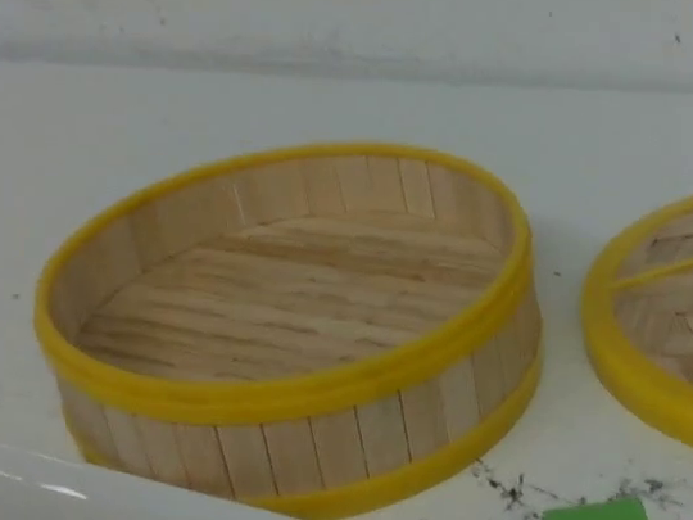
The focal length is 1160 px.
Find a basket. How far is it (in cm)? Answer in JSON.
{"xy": [289, 322], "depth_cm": 54.0}
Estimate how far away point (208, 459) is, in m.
0.449
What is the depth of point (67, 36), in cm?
96.3
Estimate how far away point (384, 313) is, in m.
0.537
